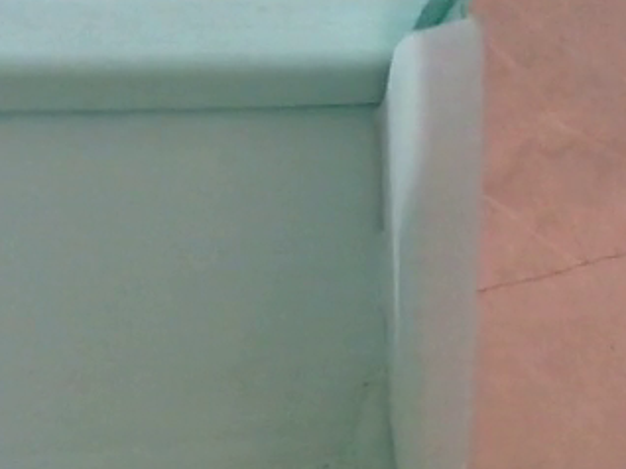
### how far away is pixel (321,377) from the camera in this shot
Pixel (321,377) sits about 10.7 cm away.

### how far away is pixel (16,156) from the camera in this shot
About 10.6 cm from the camera.

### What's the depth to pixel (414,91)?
Close to 10.0 cm.

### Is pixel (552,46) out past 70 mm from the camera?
Yes.

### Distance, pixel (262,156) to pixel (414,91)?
Around 2.2 cm, point to point.

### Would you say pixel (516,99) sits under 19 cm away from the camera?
Yes.

